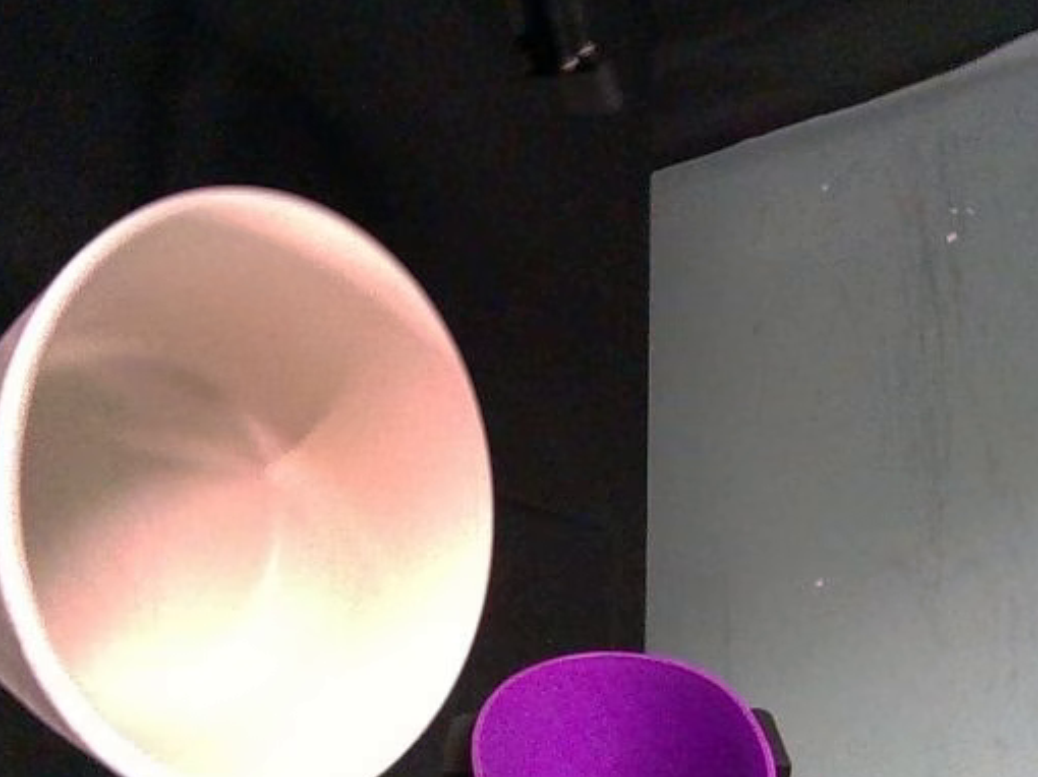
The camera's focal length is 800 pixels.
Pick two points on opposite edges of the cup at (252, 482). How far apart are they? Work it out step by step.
True size ≈ 12.7 cm
Opposite edges: (59, 731), (410, 279)
Size in the image = √((410 − 59)² + (731 − 279)²) = 572 px
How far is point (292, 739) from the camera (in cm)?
18.7
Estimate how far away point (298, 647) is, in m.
0.217
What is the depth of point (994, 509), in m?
0.673
